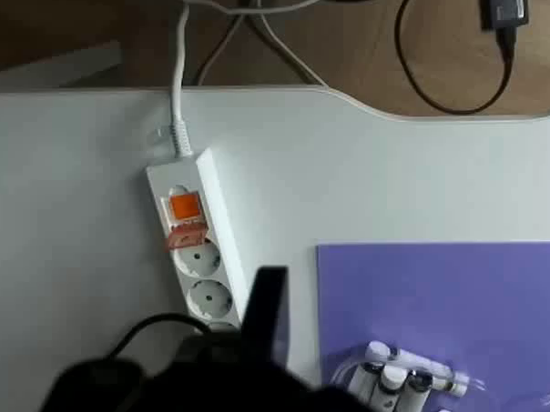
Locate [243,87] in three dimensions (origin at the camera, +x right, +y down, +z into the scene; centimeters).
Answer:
(-2.5, -9.9, 57.0)

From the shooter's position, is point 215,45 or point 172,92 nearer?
point 172,92

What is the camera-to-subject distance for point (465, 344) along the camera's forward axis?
62.2cm

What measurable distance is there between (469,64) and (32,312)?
92.5cm

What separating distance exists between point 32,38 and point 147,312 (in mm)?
924

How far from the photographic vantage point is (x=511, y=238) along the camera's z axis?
58.0 cm

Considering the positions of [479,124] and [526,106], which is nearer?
[479,124]

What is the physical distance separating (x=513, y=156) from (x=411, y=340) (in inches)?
7.88

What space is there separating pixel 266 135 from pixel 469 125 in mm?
173

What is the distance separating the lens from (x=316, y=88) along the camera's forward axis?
56.2 centimetres

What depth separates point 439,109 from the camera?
1296mm

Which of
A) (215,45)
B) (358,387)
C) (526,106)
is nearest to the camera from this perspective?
(358,387)

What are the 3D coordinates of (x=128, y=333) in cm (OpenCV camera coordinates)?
(-13.7, 12.1, 64.9)

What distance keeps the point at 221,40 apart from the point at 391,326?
84.4 cm

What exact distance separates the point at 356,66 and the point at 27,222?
81.4 centimetres

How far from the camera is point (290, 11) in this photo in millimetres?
1280

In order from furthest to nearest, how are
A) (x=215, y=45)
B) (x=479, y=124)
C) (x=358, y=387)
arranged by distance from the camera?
(x=215, y=45) → (x=358, y=387) → (x=479, y=124)

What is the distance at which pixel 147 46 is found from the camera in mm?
1358

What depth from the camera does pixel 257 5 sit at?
1.27 meters

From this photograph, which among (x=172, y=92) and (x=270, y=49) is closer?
(x=172, y=92)

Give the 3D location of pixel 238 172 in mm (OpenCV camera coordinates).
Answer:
(-31, -29, 592)

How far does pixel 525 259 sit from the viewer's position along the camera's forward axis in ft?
1.92

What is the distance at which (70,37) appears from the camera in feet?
4.51
